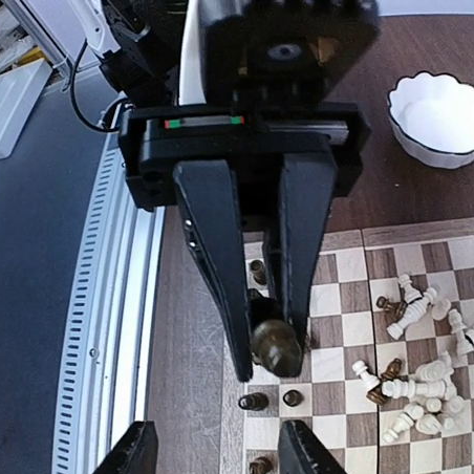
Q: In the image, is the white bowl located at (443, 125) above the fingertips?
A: yes
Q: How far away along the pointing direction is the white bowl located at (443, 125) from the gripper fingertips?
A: around 33.5cm
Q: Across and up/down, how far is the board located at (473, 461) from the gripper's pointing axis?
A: right 22.6cm; down 16.8cm
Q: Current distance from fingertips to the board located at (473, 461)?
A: around 28.8cm
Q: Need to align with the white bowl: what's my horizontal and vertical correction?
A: right 28.8cm; up 8.3cm
